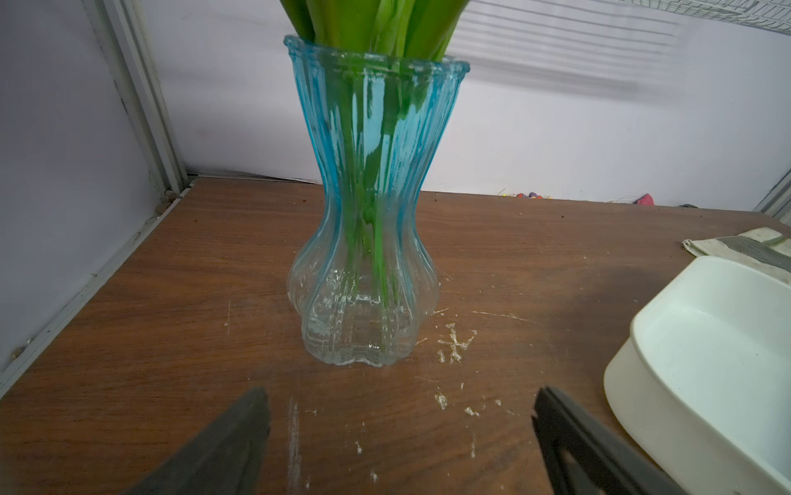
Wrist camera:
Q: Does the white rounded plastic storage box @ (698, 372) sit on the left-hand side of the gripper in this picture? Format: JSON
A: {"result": false}
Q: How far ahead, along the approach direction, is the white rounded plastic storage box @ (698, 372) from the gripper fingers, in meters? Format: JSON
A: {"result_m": 0.114}
